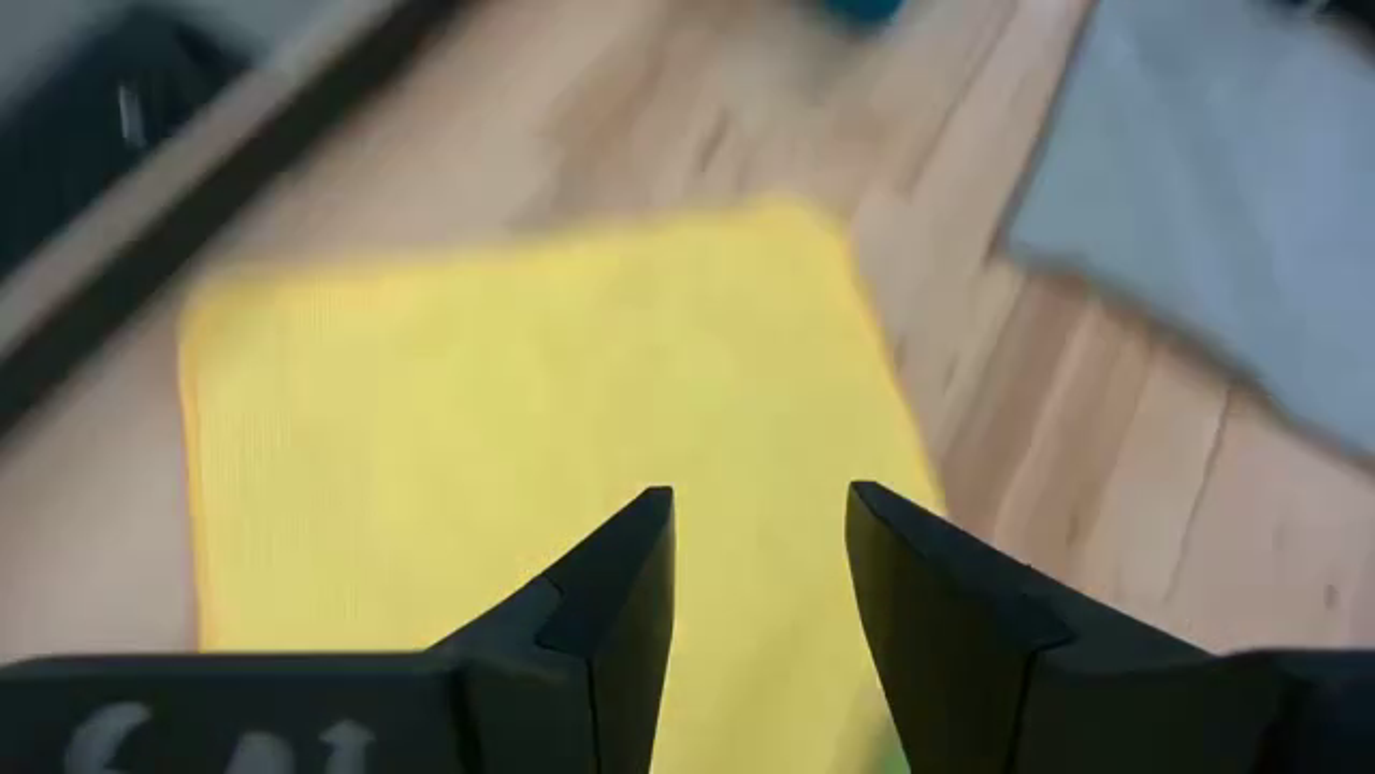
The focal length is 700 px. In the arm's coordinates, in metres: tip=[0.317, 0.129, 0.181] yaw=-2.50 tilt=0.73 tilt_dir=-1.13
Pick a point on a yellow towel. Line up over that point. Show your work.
Yellow towel: at (441, 405)
Going straight down, the gripper lands at: (639, 606)
Gap right in the picture: about -0.087 m
Gap up in the picture: about 0.080 m
Picture right, in the arm's axes = (cos(yaw), sin(yaw)) = (cos(-2.50), sin(-2.50)) = (-0.801, -0.598)
Picture up, in the arm's axes = (-sin(yaw), cos(yaw)) = (0.598, -0.801)
Move = gap right * picture right + gap up * picture up = -0.087 * (-0.801, -0.598) + 0.080 * (0.598, -0.801) = (0.118, -0.012) m
Goal = tip + move = (0.317, 0.129) + (0.118, -0.012) = (0.435, 0.117) m
Distance to move = sqrt(0.118^2 + (-0.012)^2) = 0.119 m
Lined up already (within 0.02 m)? 0.119 >= 0.02, so no
